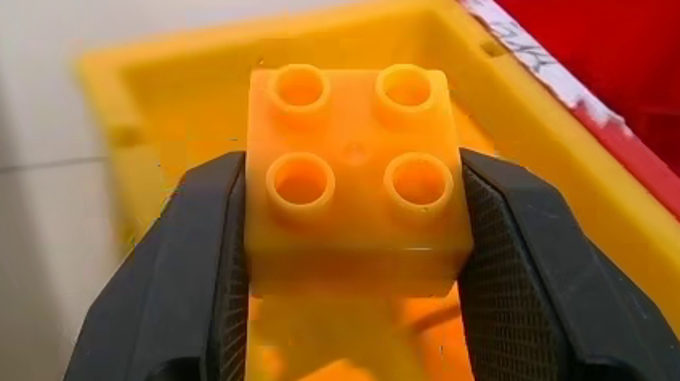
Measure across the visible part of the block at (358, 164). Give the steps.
Physical size ~ 3.5 cm
Endpoints: (358, 71), (358, 292)
Size in the image = 292 - 71 = 221 px
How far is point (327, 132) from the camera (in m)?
0.10
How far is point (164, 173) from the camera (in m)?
0.12
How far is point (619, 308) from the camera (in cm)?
6.4
